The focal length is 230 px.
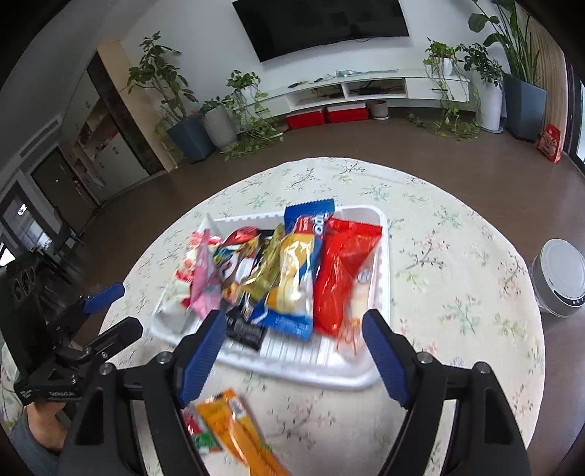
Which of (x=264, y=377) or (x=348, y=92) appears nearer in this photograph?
(x=264, y=377)

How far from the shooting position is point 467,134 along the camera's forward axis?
1.095 metres

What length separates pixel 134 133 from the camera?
210.4 centimetres

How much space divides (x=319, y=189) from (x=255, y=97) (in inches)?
71.52

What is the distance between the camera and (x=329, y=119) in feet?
5.593

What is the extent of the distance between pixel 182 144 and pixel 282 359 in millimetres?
2575

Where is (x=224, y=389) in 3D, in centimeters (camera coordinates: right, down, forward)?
(-7.1, 13.9, 19.4)

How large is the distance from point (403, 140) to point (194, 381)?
1653 mm

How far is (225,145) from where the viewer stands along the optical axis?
2.024 metres

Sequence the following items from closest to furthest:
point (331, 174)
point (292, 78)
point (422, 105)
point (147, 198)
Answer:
point (331, 174), point (422, 105), point (292, 78), point (147, 198)

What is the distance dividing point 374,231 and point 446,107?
1802 millimetres

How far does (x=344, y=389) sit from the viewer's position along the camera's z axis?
0.165 meters

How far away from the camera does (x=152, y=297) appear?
0.318 m

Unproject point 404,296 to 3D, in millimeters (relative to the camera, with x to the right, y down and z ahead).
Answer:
(110, 42, 199)

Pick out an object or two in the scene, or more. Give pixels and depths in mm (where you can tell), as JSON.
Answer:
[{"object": "red pack", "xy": [342, 271], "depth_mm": 205}, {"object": "orange pack", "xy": [238, 428], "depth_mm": 143}, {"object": "white lidded jar", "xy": [559, 278]}, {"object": "red-green pack", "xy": [201, 435], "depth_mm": 141}]

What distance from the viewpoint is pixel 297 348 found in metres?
0.203

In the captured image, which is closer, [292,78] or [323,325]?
[323,325]

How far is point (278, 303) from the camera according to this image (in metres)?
0.188
